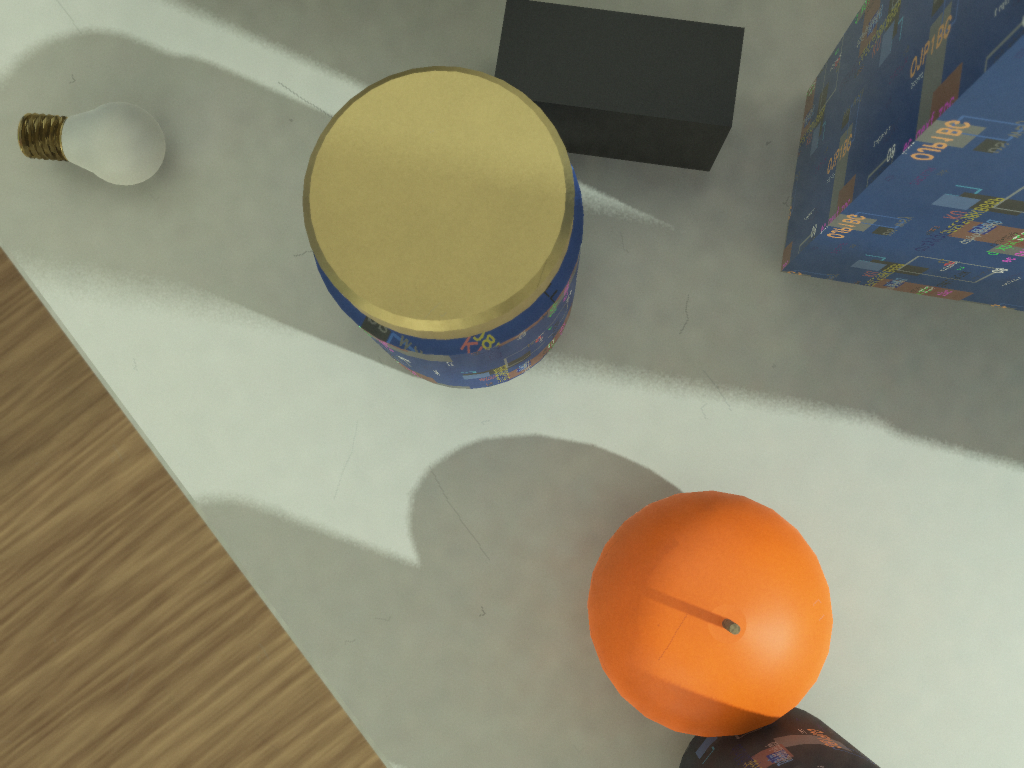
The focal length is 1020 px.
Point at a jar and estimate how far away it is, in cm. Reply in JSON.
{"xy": [447, 223], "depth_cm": 21.9}
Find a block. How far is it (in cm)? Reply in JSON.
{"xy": [625, 80], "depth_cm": 28.2}
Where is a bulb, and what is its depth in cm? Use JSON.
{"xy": [98, 141], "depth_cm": 29.9}
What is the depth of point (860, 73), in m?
0.252
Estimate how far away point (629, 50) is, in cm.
28.3
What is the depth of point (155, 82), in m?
0.326
